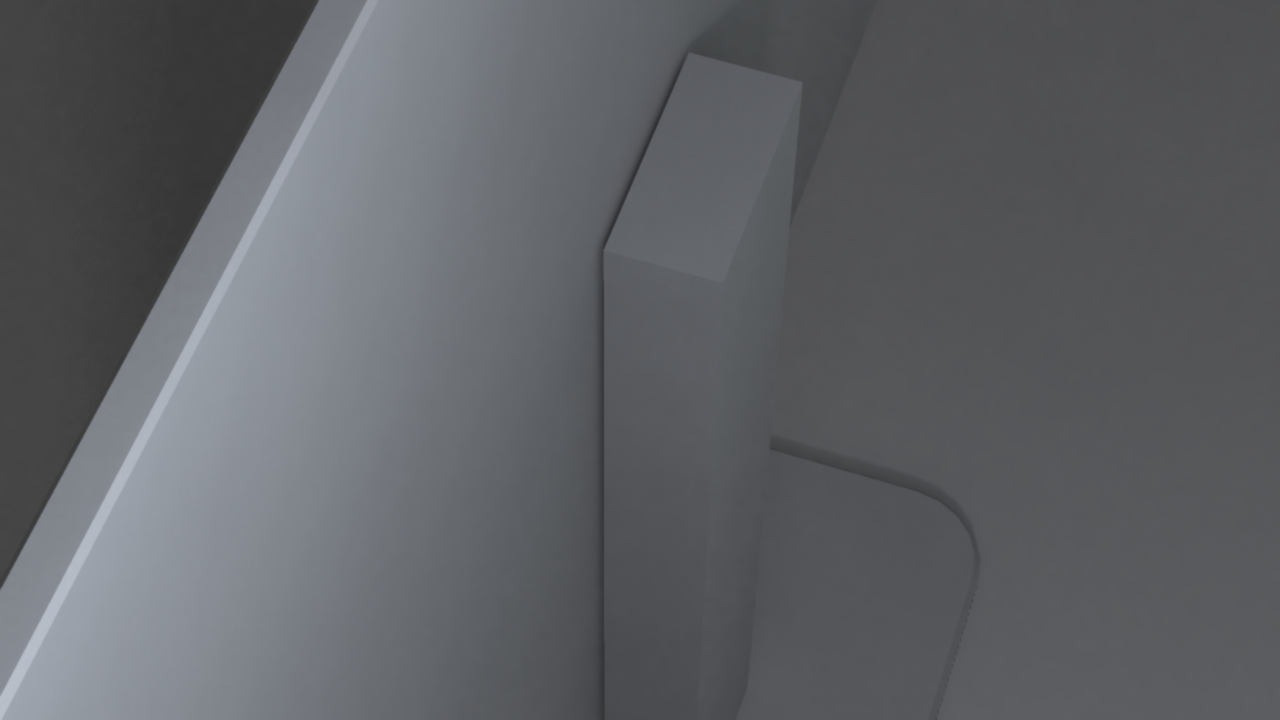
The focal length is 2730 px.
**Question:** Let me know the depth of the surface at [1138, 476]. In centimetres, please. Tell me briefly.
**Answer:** It's roughly 84.6 cm from the lens.

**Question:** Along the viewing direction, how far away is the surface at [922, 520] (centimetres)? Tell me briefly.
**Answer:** Depth: 82.5 cm.

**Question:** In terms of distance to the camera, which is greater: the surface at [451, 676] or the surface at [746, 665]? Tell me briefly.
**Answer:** The farther one is the surface at [746, 665].

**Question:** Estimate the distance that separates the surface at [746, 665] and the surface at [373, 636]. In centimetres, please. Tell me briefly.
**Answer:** Just about 33.0 cm.

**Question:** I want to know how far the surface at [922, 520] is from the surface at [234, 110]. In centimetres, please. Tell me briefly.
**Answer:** ~27.9 cm

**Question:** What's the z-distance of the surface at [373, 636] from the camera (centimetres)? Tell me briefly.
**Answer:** 45.5 cm from the camera.

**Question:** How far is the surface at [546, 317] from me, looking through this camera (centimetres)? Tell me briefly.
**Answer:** The depth is 51.7 cm.

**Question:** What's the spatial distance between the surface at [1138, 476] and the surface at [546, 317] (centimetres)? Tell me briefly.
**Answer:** approx 37.4 cm

